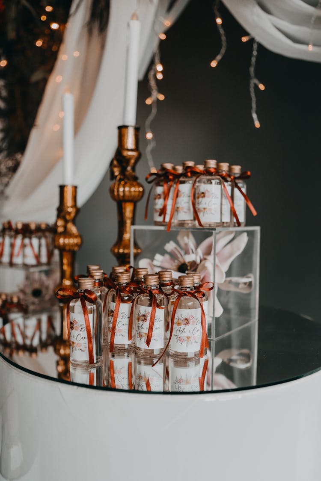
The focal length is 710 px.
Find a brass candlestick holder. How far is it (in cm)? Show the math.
Pixel: (126, 190)
Opposite edges: (123, 264), (127, 125)
Size in pixels = sqrt((127 - 123)^2 + (264 - 125)^2) = 139 px
Real size: about 22.4 cm
Depth = focal length * real size / size in pixels = 710 * 22.4 / 139 = 114.4 cm
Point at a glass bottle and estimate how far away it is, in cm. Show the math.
Pixel: (81, 328)
Opposite edges: (85, 277), (85, 366)
Size in pixels = 366 - 277 = 89 px
Real size: about 10.7 cm
Depth = focal length * real size / size in pixels = 710 * 10.7 / 89 = 85.4 cm
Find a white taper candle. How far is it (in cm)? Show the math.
Pixel: (132, 72)
Opposite edges: (129, 124), (135, 13)
Size in pixels = sqrt((135 - 129)^2 + (124 - 13)^2) = 111 px
Real size: about 17.7 cm
Depth = focal length * real size / size in pixels = 710 * 17.7 / 111 = 113.2 cm
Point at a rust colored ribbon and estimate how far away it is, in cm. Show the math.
Pixel: (203, 321)
Opposite edges: (153, 366), (193, 290)
Size in pixels = sqrt((193 - 153)^2 + (366 - 290)^2) = 86 px
Real size: about 10.3 cm
Depth = focal length * real size / size in pixels = 710 * 10.3 / 86 = 85.0 cm
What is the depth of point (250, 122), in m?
1.421
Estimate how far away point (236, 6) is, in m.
1.279
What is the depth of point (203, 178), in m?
1.002
